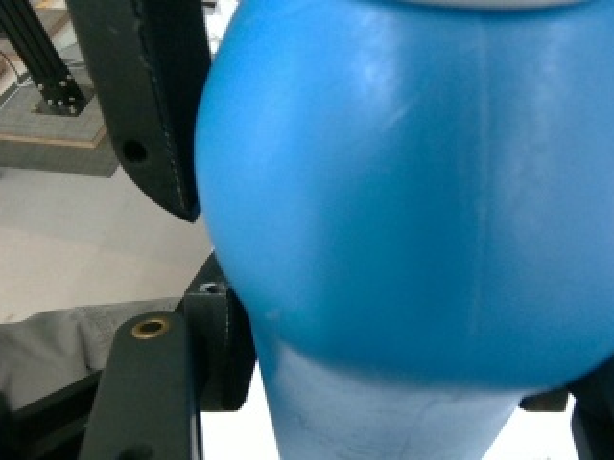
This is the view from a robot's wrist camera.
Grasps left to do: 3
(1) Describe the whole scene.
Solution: A smooth, rounded blue object with a narrower lower part fills most of the view, with black gripper parts around it. Behind it on the left are a pale floor, some grey fabric and a black post standing on a flat base.
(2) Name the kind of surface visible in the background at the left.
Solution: A pale, smooth floor
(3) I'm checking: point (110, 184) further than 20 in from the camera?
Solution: yes
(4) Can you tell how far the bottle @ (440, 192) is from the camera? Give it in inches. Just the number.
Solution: 1.8
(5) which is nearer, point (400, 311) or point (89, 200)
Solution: point (400, 311)
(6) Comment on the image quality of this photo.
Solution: The picture is somewhat soft and grainy, with soft highlights on the blue surface and blown-out white areas near the bottom.
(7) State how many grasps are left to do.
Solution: 3 grasps
